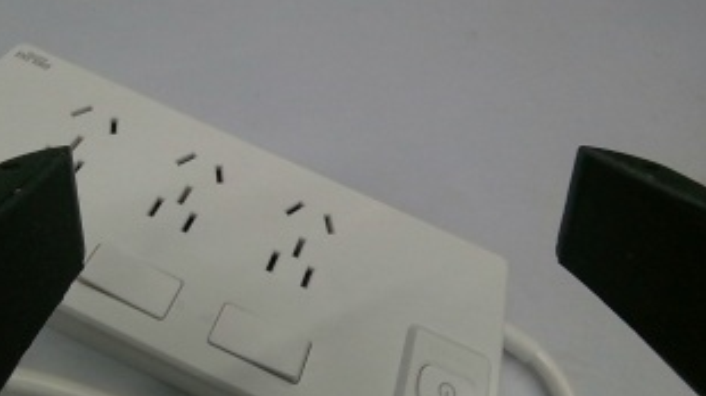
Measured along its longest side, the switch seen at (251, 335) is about 2.9 cm.
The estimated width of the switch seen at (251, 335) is 1.3 cm.
